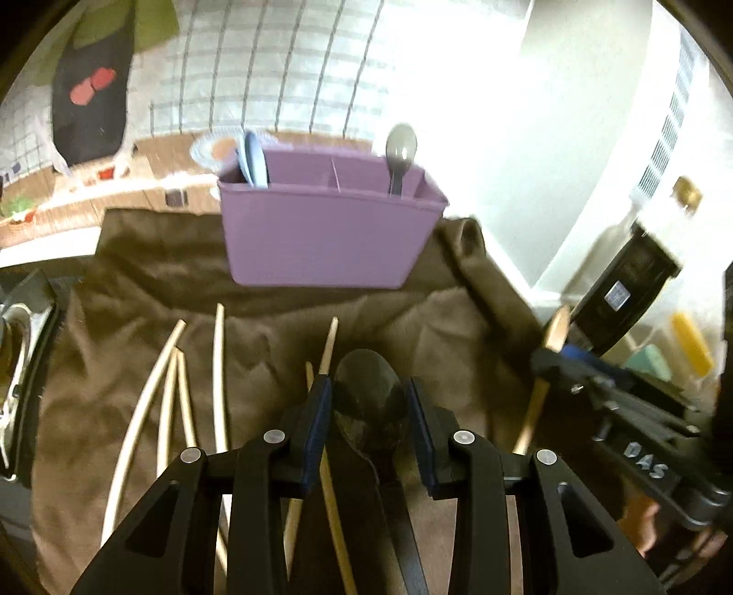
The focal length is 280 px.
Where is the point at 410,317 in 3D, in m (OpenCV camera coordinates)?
(0.039, 0.008, 0.259)

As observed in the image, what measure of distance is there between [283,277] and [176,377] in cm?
12.8

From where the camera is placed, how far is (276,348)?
0.677ft

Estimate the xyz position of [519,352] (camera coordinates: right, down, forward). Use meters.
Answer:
(0.147, 0.042, 0.244)

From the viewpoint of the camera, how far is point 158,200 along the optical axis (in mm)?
268

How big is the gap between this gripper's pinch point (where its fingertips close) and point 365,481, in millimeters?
81

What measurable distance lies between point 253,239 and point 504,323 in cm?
24.1

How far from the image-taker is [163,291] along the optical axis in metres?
0.21

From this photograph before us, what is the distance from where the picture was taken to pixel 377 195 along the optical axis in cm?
19.6

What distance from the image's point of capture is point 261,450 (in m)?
0.07

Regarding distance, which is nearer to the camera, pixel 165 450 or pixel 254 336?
pixel 165 450

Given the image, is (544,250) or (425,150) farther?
(425,150)

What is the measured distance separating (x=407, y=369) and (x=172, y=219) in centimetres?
31.2

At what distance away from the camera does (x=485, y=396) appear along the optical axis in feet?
0.73

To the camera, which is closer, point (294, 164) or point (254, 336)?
point (254, 336)

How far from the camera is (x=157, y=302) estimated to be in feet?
0.65

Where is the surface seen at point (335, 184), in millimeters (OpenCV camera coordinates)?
(-31, -120, 251)

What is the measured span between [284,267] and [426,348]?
14.3 cm

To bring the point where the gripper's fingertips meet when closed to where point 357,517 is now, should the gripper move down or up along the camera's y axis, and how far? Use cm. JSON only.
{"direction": "down", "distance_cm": 9.3}

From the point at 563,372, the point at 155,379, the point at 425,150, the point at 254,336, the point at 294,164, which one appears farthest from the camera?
the point at 425,150

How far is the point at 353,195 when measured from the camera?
192mm

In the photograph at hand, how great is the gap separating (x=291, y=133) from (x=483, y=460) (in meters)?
0.34

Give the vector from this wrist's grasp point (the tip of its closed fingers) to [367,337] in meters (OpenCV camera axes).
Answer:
(-0.001, -0.011, 0.105)

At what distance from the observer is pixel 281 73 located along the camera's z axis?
21.5 cm

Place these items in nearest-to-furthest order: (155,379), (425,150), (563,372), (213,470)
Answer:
(213,470)
(563,372)
(155,379)
(425,150)

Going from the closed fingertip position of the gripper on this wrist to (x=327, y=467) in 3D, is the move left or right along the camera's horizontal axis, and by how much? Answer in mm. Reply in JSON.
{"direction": "left", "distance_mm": 25}

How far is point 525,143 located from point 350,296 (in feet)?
0.89
